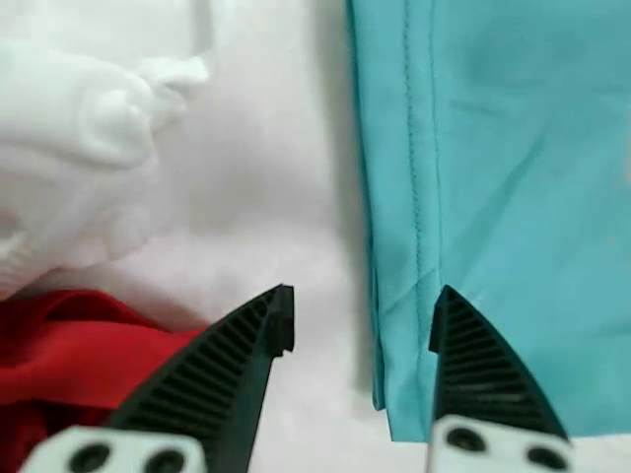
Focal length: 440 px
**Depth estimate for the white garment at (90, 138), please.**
10 cm

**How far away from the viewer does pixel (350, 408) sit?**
18 cm

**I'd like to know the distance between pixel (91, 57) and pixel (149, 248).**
6 cm

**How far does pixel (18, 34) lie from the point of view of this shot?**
10 cm

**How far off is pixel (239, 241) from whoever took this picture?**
14 cm

